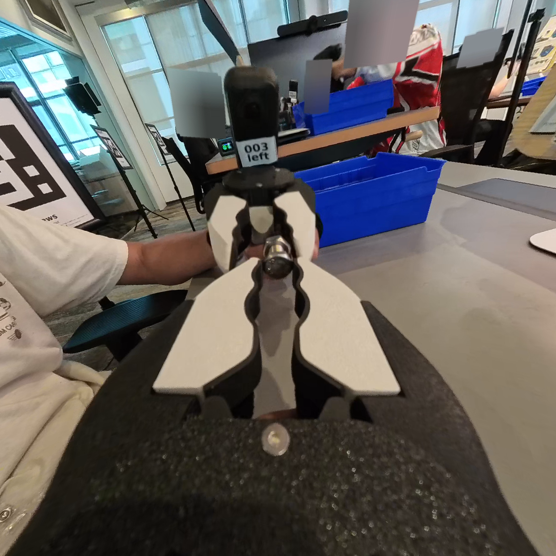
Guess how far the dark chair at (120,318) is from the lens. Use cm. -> 43.7
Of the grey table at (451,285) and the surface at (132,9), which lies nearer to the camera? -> grey table at (451,285)
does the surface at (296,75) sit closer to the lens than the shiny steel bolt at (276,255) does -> No
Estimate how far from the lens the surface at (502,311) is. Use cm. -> 23.8
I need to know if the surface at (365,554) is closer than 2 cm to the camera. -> No
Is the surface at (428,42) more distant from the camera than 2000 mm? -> No
